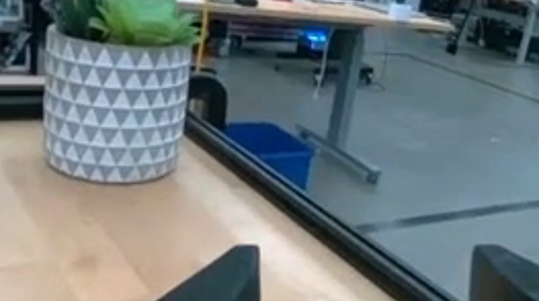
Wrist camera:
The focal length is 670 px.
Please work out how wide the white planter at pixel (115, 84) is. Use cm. 12 cm
